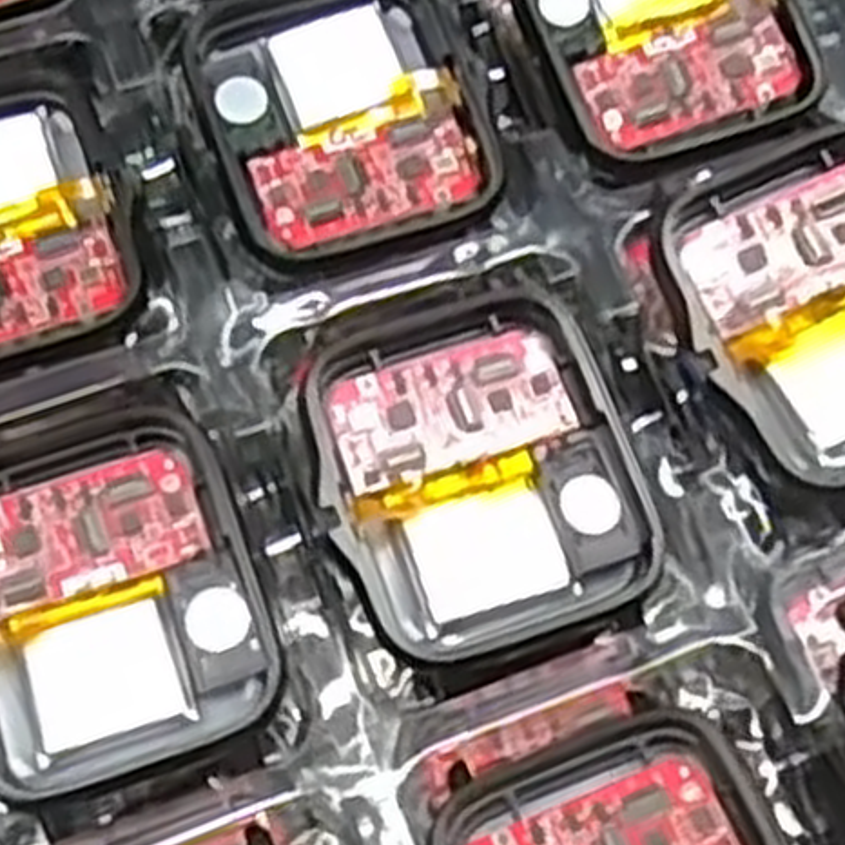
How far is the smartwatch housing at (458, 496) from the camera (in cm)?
17.3
